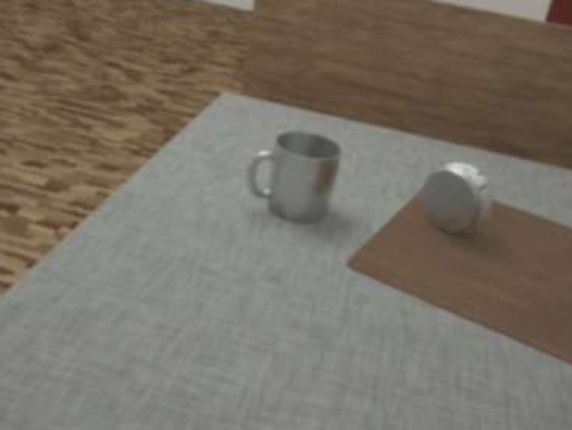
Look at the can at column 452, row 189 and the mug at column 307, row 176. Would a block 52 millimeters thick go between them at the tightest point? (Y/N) Y.
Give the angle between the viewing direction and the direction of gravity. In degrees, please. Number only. 62
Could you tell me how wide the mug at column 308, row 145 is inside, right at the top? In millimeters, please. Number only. 78
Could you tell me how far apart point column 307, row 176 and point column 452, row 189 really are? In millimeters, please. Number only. 180
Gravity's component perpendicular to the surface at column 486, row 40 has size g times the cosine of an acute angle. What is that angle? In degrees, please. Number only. 90
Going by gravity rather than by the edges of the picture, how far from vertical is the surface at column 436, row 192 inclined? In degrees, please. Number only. 0
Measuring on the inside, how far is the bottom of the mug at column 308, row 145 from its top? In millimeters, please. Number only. 79
